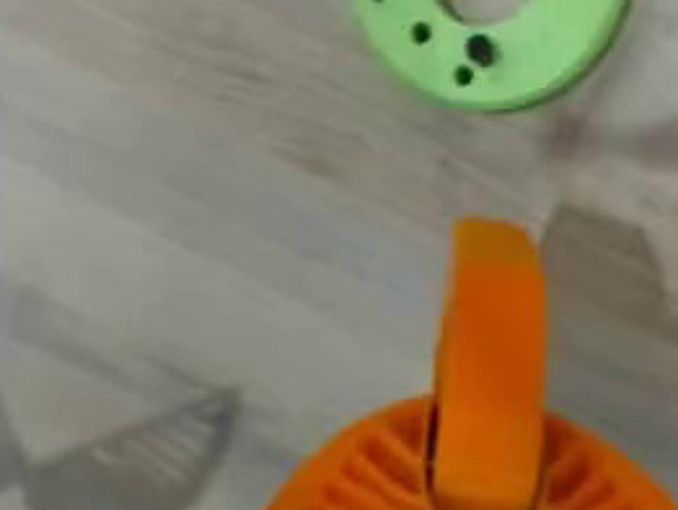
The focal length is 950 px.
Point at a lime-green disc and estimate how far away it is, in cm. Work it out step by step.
Pixel: (490, 68)
Opposite edges: (363, 27), (617, 27)
Size in pixels = 617 - 363 = 254 px
Physical size: about 8.2 cm
Depth = focal length * physical size / size in pixels = 950 * 8.2 / 254 = 30.7 cm
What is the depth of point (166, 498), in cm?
38.4
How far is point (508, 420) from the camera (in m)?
0.181
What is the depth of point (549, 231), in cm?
33.0
